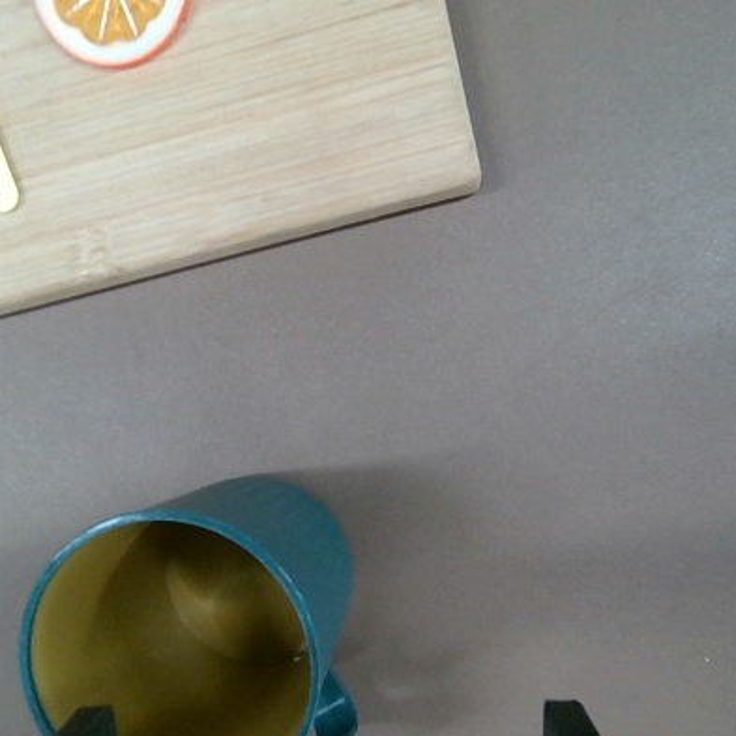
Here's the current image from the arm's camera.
Q1. how far is the cup at [178, 656] in front of gripper along the direction its pointing
A1. ~9.6 cm.

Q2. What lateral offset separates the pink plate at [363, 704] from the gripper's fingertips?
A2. Not visible.

